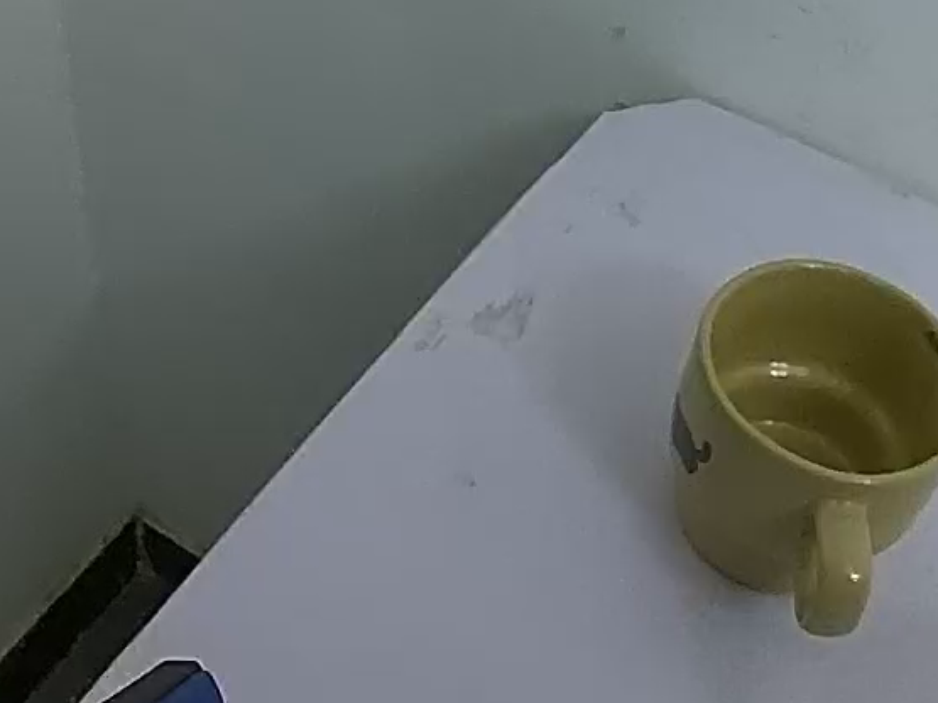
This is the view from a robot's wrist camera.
**Question:** Is the yellow mug near (820, 397) more than 1 in wide, edge to edge? Yes or no?
**Answer:** Yes.

